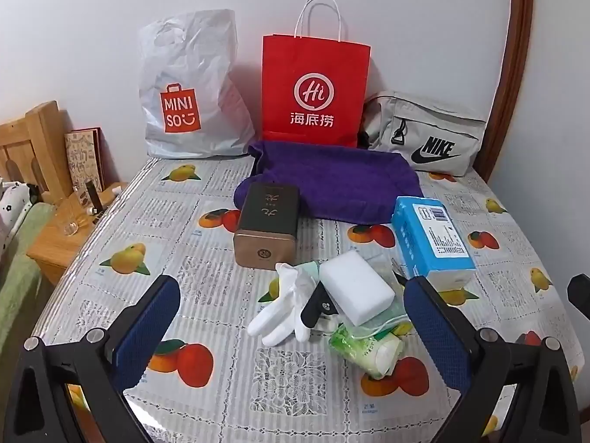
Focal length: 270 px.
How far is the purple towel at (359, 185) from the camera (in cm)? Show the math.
True span ≈ 34.2 cm
Endpoints: (250, 172), (423, 194)
Span in the image = √((423 − 250)² + (194 − 172)²) = 174 px
Distance from the camera = focal length × true span / span in the image = 270 × 34.2 / 174 = 53.1 cm
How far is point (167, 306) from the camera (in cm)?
9.2
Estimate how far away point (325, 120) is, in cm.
57.8
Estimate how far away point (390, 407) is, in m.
0.209
